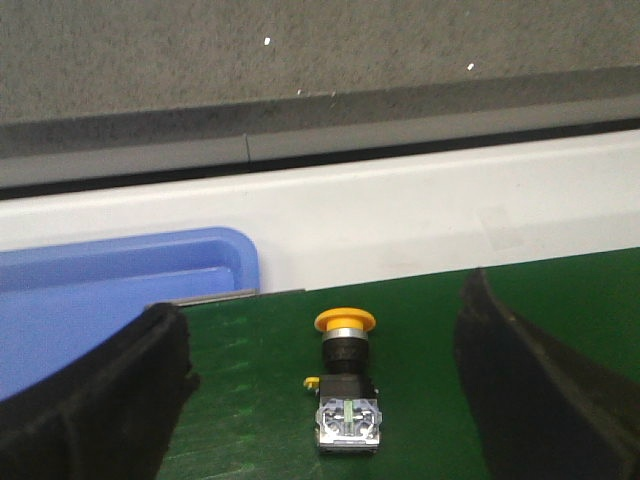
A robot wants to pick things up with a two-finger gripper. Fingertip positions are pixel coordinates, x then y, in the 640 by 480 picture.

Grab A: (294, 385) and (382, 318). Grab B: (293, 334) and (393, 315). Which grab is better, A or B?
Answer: B

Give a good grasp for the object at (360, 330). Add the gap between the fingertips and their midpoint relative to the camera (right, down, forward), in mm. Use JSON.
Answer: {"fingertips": [[299, 324], [345, 470]], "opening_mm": 90, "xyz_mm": [0, 105, 300]}

